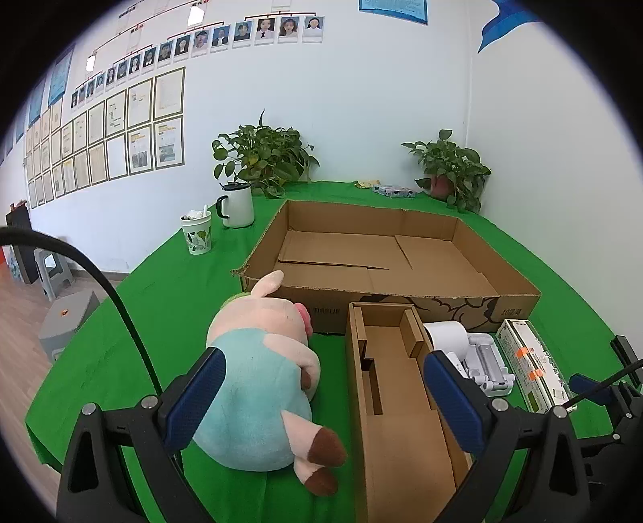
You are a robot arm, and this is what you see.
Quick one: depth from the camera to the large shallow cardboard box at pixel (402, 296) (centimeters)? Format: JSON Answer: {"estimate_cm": 28.0}
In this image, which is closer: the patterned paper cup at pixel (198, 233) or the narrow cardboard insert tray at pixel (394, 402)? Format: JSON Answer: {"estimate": "narrow cardboard insert tray"}
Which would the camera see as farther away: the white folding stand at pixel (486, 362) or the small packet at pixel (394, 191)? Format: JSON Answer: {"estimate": "small packet"}
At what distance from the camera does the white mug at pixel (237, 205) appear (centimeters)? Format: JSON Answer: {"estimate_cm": 59.9}
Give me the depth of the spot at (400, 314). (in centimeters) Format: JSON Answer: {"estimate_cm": 28.4}
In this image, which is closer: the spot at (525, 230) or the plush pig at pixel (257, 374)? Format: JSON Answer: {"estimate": "plush pig at pixel (257, 374)"}
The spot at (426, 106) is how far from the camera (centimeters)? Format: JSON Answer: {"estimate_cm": 104.7}
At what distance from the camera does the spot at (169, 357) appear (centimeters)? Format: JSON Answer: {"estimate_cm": 25.7}
